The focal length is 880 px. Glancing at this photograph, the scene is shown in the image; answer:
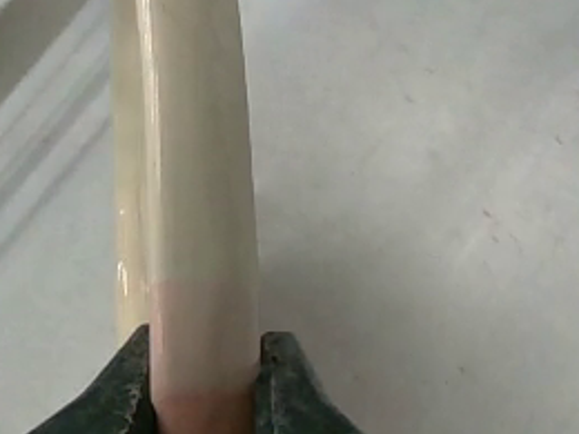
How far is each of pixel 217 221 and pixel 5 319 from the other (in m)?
0.304

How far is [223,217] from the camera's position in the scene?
0.110 meters

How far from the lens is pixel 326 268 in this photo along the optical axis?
32.0cm

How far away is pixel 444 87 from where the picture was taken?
1.096 ft

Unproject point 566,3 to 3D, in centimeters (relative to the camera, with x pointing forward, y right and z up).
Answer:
(32.6, 10.1, 7.8)

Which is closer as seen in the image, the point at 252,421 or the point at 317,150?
the point at 252,421

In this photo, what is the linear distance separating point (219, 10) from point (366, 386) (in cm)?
19.6

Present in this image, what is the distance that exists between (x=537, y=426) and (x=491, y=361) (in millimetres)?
26

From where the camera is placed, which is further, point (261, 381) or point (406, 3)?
point (406, 3)

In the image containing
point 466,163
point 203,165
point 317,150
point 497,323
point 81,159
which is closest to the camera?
point 203,165

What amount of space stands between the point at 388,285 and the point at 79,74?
8.65 inches

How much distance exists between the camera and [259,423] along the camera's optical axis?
0.326 feet

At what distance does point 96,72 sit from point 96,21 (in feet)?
0.118

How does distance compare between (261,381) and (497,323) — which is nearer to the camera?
(261,381)

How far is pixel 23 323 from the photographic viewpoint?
38.0 centimetres

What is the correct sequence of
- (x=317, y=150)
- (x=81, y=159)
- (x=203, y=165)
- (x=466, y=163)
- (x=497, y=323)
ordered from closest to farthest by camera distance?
(x=203, y=165), (x=497, y=323), (x=466, y=163), (x=317, y=150), (x=81, y=159)

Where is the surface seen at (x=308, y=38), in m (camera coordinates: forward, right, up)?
(0.379, 0.008, 0.076)

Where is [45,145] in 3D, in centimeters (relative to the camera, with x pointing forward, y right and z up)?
(43.0, -12.1, 3.5)

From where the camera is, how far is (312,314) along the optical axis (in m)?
0.314

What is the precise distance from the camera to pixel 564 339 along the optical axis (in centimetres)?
26.7

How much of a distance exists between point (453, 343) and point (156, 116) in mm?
194

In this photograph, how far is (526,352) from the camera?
0.270m

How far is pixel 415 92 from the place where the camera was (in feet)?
1.113
